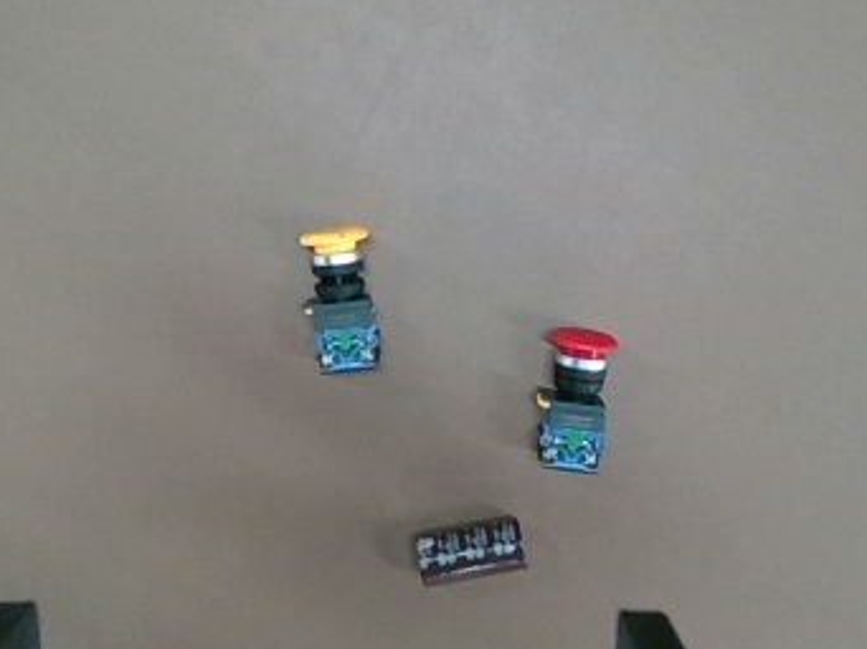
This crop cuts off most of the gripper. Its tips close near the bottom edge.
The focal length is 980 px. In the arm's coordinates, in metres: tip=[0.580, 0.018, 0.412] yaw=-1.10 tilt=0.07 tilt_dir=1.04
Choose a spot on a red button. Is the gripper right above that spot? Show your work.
Red button: at (579, 343)
Spot straight below the gripper: (403, 336)
Error right in the image: about 0.099 m
Error up in the image: about -0.001 m
Image right, in the arm's axes = (cos(yaw), sin(yaw)) = (cos(-1.10), sin(-1.10)) = (0.454, -0.891)
Image up, in the arm's axes = (-sin(yaw), cos(yaw)) = (0.891, 0.454)
Move = error right * image right + error up * image up = 0.099 * (0.454, -0.891) + (-0.001) * (0.891, 0.454) = (0.044, -0.089) m
Goal = tip + move = (0.580, 0.018) + (0.044, -0.089) = (0.624, -0.071) m
Length of the move = sqrt(0.044^2 + (-0.089)^2) = 0.099 m
Lined up (within 0.02 m)? 0.099 >= 0.02, so no
